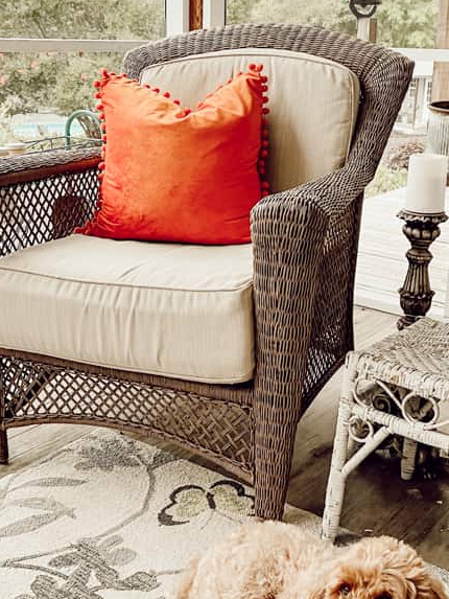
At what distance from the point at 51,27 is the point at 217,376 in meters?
1.79

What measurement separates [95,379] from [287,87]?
933mm

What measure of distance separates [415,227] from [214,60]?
0.81m

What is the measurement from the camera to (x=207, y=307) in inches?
63.5

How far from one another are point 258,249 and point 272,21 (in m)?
1.99

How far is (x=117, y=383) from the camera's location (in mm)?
1868

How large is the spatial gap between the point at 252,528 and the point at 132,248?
31.0 inches

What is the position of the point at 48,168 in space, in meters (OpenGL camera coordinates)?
(-0.45, 0.34, -2.02)

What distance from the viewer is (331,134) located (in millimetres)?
2055

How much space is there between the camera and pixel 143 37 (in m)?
3.15

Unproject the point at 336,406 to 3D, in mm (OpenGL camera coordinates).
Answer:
(337, -319, -2341)

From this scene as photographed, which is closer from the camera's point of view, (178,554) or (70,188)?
(178,554)

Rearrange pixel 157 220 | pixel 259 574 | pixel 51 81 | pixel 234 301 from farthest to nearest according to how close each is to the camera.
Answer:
pixel 51 81, pixel 157 220, pixel 234 301, pixel 259 574

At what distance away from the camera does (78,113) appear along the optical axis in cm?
259

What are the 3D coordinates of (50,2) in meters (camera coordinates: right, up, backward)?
(-0.64, 1.09, -2.86)

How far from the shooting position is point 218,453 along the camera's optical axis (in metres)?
1.79

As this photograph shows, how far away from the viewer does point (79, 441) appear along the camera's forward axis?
210 cm

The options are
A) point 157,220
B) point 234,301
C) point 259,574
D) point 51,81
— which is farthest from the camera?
point 51,81

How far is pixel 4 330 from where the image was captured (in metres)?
1.82

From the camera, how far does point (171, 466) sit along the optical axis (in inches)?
78.0

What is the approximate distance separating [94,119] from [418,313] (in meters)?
1.53

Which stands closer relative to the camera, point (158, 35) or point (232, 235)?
point (232, 235)

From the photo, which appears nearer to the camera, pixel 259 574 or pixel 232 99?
pixel 259 574
